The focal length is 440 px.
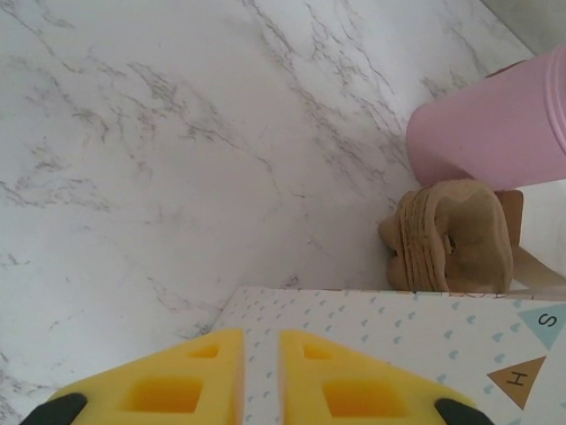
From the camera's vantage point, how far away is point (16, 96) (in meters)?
0.263

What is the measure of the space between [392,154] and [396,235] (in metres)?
0.105

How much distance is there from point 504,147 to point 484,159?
2.2 centimetres

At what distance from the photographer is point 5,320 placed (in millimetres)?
243

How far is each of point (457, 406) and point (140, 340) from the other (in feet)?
0.840

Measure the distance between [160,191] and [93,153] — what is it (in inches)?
1.99

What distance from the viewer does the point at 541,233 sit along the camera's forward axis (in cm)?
46.6

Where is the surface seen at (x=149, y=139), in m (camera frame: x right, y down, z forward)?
(-0.095, -0.051, 0.306)

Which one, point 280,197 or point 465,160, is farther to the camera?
point 465,160

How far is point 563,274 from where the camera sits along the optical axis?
47.8cm

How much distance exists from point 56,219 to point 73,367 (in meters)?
0.091

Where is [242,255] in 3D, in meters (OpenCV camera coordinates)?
(-0.031, 0.033, 0.333)

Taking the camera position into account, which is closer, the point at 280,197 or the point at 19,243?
the point at 19,243

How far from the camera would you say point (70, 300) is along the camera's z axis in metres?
0.263

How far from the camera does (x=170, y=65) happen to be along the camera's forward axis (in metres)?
0.322

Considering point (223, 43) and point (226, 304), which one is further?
point (223, 43)

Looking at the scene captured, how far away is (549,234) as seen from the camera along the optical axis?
47.6 centimetres

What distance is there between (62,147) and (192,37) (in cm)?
13.4

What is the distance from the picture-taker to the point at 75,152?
27.7 cm

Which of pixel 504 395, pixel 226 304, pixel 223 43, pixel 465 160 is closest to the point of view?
pixel 504 395

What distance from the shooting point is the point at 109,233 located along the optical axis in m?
0.282

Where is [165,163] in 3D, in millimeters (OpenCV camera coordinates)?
(-84, -35, 310)

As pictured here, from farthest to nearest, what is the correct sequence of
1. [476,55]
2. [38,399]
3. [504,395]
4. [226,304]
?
1. [476,55]
2. [226,304]
3. [38,399]
4. [504,395]
